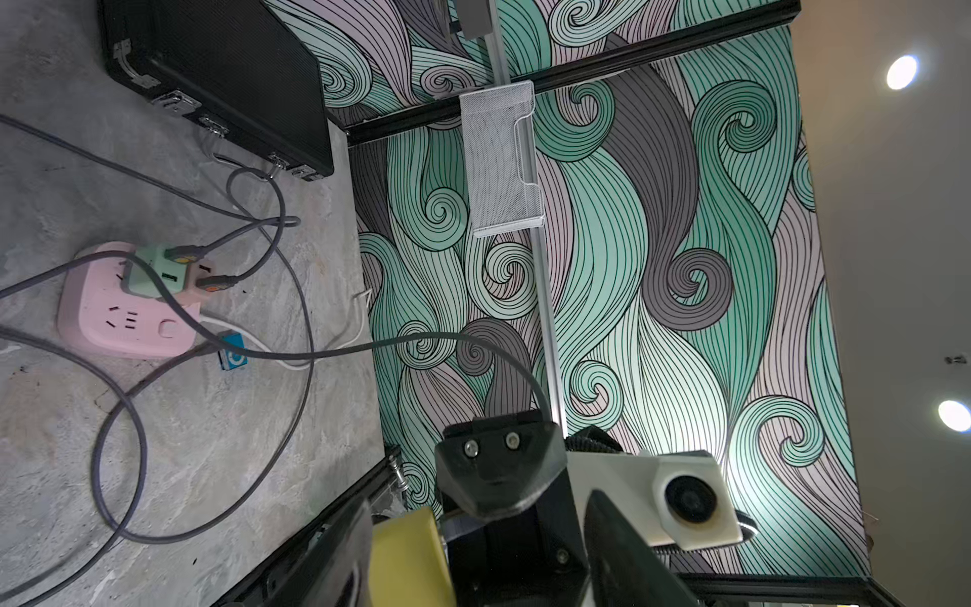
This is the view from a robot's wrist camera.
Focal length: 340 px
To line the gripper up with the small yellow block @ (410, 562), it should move 2.9 centimeters left and 6.5 centimeters down.
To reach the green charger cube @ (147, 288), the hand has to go left.
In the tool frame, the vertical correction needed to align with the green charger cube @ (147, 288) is 3.6 centimeters down.
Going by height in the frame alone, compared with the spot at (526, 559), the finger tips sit higher.
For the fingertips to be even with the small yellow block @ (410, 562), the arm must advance 2.0 centimeters.
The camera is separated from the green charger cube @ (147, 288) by 31.2 centimeters.
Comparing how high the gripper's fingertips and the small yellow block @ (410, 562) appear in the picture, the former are higher.
